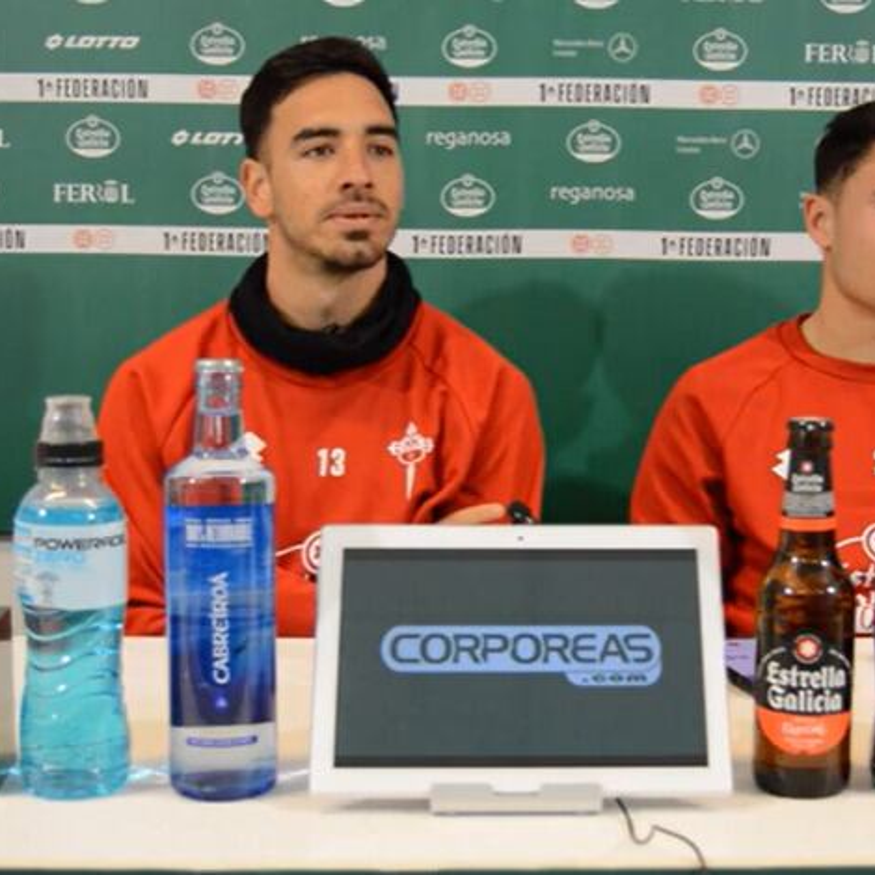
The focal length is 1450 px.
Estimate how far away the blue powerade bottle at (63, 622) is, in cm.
105.3
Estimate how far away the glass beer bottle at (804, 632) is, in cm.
104.9
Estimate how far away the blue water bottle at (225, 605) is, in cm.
103.6
